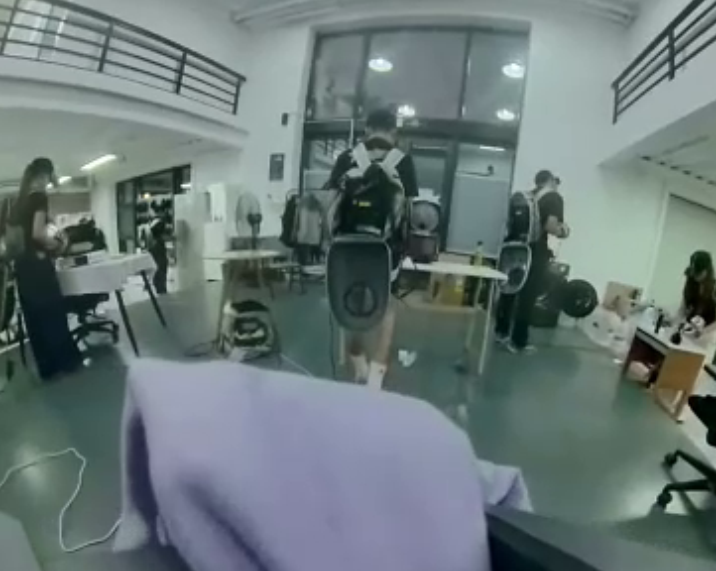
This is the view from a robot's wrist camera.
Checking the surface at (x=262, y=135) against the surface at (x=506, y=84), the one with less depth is the surface at (x=506, y=84).
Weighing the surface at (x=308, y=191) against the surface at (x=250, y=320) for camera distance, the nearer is the surface at (x=250, y=320).
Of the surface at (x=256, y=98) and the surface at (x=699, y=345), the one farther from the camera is the surface at (x=256, y=98).
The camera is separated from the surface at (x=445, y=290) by 14 feet.
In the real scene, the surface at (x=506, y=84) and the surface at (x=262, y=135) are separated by 14 feet, point to point.
